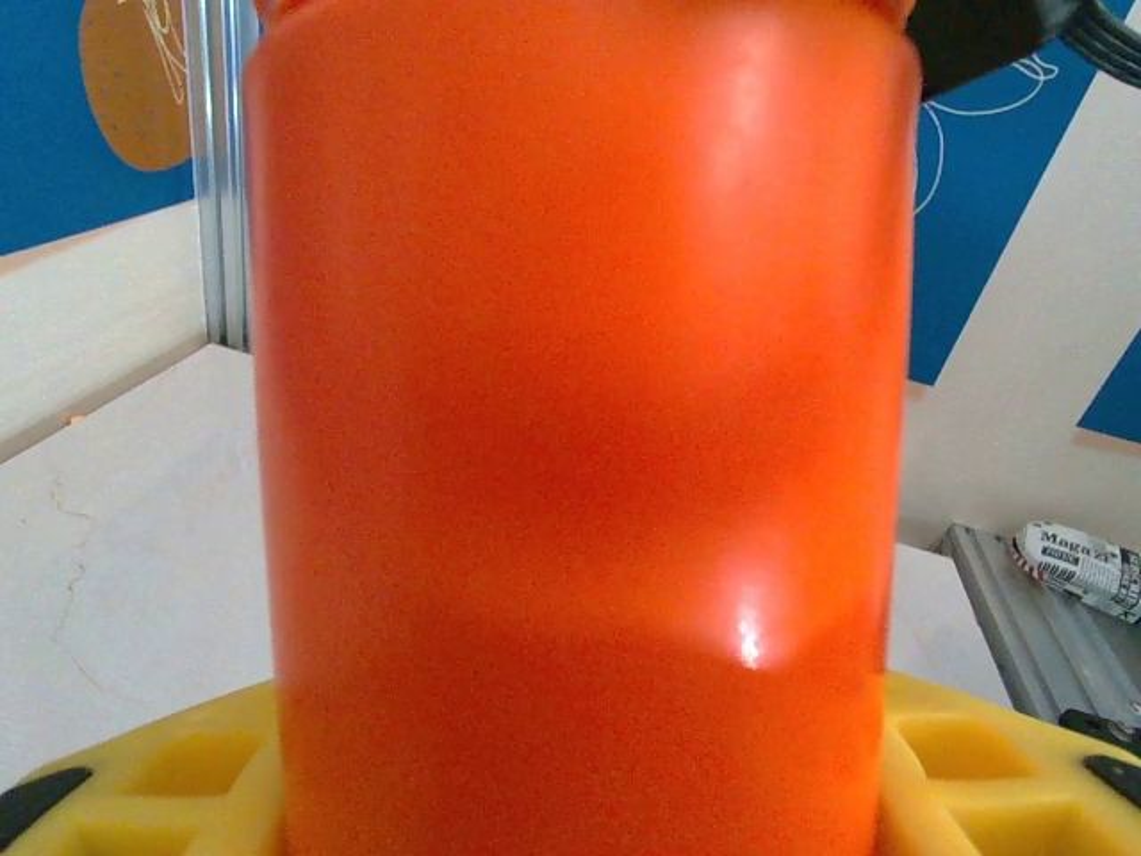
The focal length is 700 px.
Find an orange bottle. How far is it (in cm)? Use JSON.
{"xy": [583, 245], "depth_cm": 4.6}
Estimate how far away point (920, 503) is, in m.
0.65
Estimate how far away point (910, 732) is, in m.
0.07
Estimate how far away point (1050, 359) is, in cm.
56.5
